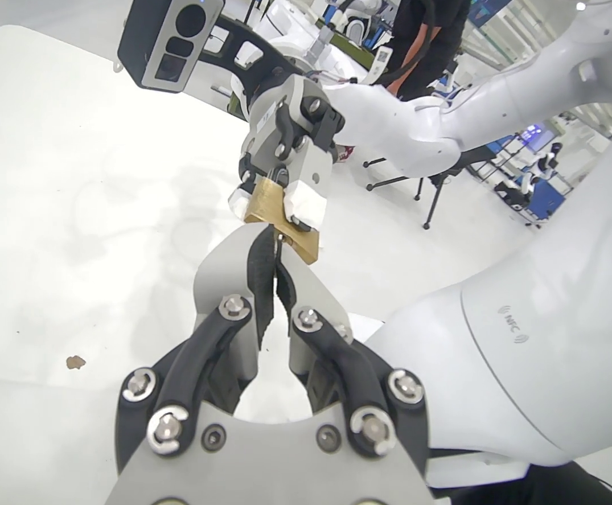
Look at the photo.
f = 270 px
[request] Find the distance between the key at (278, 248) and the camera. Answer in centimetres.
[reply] 12 centimetres
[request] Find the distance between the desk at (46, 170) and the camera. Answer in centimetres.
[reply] 28 centimetres
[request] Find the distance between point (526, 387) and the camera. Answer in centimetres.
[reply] 26 centimetres
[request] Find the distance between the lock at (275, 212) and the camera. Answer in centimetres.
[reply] 14 centimetres
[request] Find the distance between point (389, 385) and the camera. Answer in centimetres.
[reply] 8 centimetres
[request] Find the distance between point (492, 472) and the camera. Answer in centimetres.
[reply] 31 centimetres
